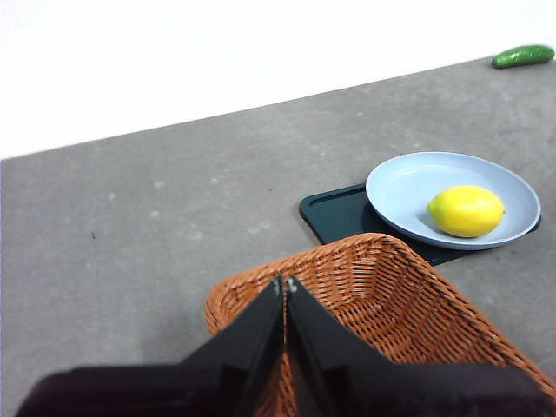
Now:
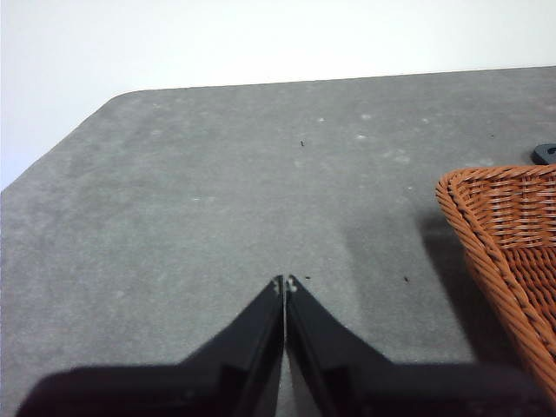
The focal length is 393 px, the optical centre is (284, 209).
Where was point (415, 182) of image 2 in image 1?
[206, 264]
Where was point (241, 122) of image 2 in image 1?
[21, 216]
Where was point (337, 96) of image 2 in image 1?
[128, 159]
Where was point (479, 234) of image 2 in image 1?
hidden
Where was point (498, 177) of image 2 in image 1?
[255, 280]
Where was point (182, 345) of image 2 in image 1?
out of view
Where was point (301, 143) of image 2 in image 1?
[93, 235]
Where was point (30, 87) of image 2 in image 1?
out of view
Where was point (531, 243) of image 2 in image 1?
hidden
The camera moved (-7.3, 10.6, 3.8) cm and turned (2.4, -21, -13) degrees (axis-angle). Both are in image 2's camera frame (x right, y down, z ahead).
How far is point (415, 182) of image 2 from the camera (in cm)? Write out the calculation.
Match in image 1: (206, 264)
Lens distortion: small
Corrected for the turn = (206, 264) rotated by (-2.4, 21, 13) degrees = (338, 278)
Parallax in y = 278 − 182 = 96 px
Pixels from centre = 278 − 209 = 69 px
Depth = (focal length × move down − pixels from centre × move ahead) ÷ parallax = (393 × 10.6 − 69 × 3.8) ÷ 96 = (4165.8 − 262.2) ÷ 96 = 3903.6 ÷ 96 = 40.7 cm
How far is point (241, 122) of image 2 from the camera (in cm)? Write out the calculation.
Match in image 1: (21, 216)
Lens distortion: small
Corrected for the turn = (21, 216) rotated by (-2.4, 21, 13) degrees = (196, 195)
Parallax in y = 195 − 122 = 73 px
Pixels from centre = 195 − 209 = -14 px
Depth = (focal length × move down − pixels from centre × move ahead) ÷ parallax = (393 × 10.6 − (-14) × 3.8) ÷ 73 = (4165.8 − (-53.2)) ÷ 73 = 4219 ÷ 73 = 57.8 cm
